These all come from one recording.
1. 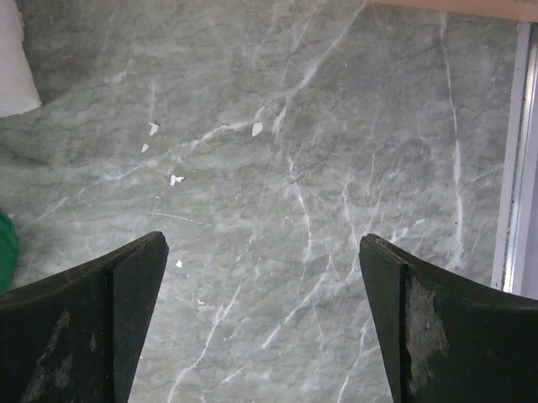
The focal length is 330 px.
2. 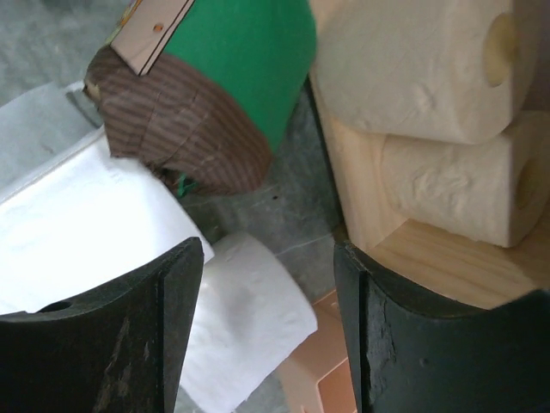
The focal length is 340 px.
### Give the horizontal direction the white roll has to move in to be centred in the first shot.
right

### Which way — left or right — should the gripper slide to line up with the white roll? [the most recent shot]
right

